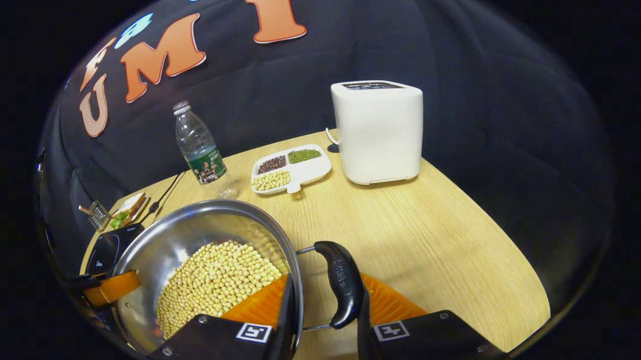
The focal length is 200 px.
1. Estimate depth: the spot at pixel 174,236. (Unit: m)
0.195 meters
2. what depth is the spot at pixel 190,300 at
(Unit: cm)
14.0 centimeters
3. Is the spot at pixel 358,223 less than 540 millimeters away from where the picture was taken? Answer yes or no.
yes
